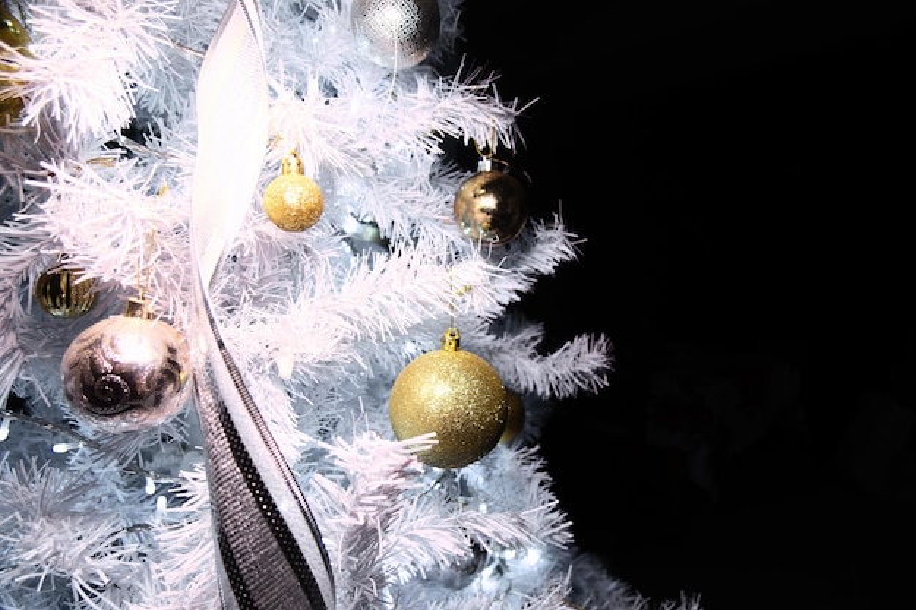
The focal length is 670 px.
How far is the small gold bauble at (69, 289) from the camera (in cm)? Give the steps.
Edge pixels: (33, 292), (97, 292)
Real span ≈ 4.2 cm
Span in pixels = 97 − 33 = 64 px
Depth = focal length × real span / span in pixels = 670 × 4.2 / 64 = 44.0 cm
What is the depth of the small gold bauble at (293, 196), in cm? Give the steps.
Edge pixels: (282, 161), (320, 218)
Real span ≈ 5.2 cm
Span in pixels = √((320 − 282)² + (218 − 161)²) = 69 px
Depth = focal length × real span / span in pixels = 670 × 5.2 / 69 = 50.5 cm
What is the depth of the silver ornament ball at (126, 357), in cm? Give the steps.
Edge pixels: (130, 299), (130, 430)
Real span ≈ 7.7 cm
Span in pixels = 430 − 299 = 131 px
Depth = focal length × real span / span in pixels = 670 × 7.7 / 131 = 39.4 cm
